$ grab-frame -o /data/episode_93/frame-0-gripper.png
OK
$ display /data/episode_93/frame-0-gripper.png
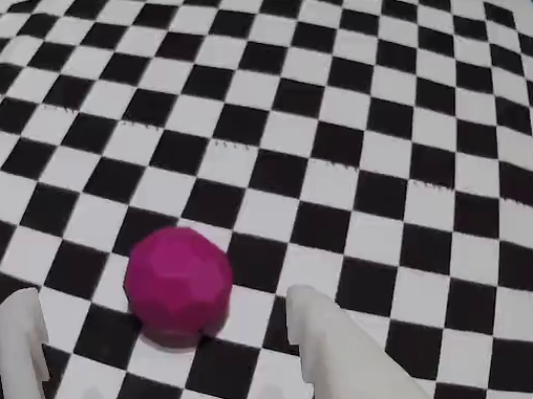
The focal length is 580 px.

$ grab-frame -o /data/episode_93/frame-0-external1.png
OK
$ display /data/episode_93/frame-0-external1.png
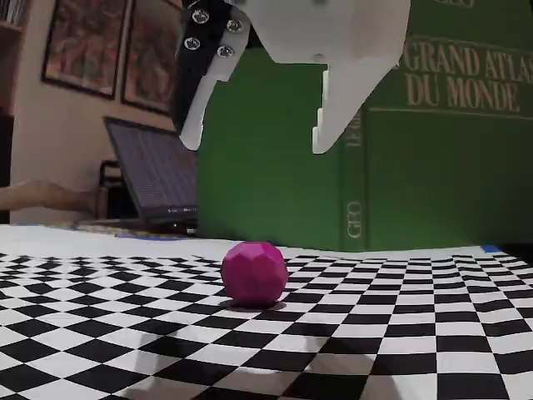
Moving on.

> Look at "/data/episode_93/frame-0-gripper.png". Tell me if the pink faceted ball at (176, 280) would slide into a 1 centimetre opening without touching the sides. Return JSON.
{"value": false}
